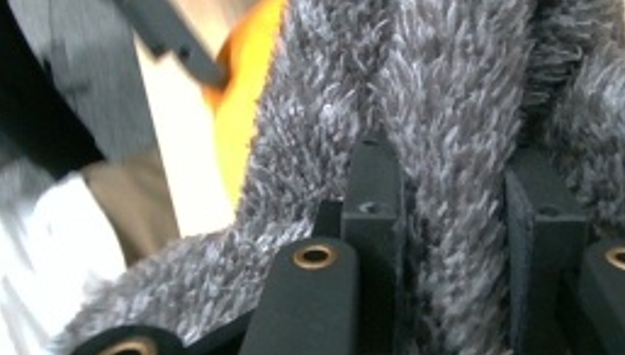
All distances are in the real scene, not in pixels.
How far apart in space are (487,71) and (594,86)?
24mm

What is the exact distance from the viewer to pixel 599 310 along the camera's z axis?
2.36 inches

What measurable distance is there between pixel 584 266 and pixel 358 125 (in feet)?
0.142

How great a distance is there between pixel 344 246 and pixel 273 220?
0.034 m

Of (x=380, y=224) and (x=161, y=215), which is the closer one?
(x=380, y=224)

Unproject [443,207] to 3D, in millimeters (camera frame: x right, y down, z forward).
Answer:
(20, 5, 79)

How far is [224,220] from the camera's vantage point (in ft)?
0.799

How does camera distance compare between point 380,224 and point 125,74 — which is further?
point 125,74

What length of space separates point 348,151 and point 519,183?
3.1 centimetres

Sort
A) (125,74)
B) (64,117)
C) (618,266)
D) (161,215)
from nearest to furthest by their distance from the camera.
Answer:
(618,266) → (161,215) → (64,117) → (125,74)

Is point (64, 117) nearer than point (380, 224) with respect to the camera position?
No

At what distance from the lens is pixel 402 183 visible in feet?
0.270

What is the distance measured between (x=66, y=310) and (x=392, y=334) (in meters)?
0.284

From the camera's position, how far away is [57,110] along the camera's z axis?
512 mm

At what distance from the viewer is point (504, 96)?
0.250 feet

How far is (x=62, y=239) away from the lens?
1.188 ft

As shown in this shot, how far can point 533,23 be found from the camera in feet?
0.277

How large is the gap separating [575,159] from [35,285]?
1.034 ft

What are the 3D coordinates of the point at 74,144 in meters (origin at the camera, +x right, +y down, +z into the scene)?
(-0.226, -0.033, 0.544)

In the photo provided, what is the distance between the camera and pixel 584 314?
6.4 cm

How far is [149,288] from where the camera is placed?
0.102 m

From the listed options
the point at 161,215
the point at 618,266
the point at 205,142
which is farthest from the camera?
the point at 161,215

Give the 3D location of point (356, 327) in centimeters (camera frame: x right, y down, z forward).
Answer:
(0.5, 1.6, 5.8)
